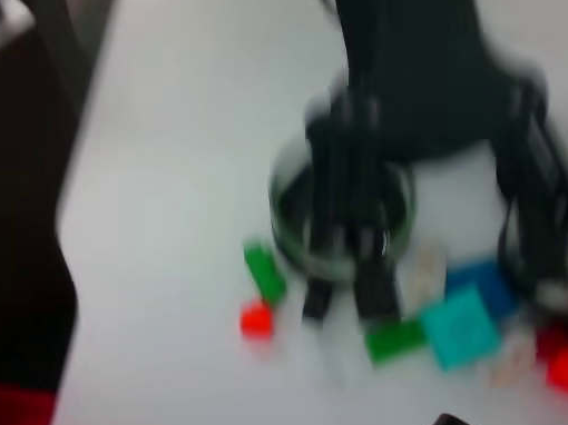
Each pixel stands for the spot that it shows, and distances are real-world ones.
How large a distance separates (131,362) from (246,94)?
177 mm

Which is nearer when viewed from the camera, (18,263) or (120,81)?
(120,81)

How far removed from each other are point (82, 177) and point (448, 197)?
8.37 inches

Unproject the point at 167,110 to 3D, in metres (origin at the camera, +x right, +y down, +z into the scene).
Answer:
(-0.071, -0.062, 0.419)

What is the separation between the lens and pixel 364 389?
1.119 ft

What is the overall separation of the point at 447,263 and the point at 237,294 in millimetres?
116

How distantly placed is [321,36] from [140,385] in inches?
9.66

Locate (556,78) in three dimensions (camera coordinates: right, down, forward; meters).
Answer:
(0.172, -0.085, 0.426)

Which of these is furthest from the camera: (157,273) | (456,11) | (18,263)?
(18,263)

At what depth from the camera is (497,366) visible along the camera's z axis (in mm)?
329

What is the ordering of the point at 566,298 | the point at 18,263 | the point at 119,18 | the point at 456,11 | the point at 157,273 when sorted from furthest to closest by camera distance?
1. the point at 18,263
2. the point at 119,18
3. the point at 157,273
4. the point at 566,298
5. the point at 456,11

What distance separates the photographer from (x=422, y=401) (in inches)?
13.29

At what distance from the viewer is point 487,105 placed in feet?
0.87

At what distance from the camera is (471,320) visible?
32.9 centimetres

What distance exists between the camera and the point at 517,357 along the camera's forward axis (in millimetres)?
329

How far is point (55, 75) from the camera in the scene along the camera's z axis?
79.9 cm

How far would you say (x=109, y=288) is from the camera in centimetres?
36.9

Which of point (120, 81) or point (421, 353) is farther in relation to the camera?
point (120, 81)

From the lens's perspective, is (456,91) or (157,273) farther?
(157,273)

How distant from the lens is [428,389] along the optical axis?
1.115 feet

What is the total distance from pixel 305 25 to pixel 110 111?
13.7 centimetres

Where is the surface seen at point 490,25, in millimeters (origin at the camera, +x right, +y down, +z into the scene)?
(136, -123, 446)
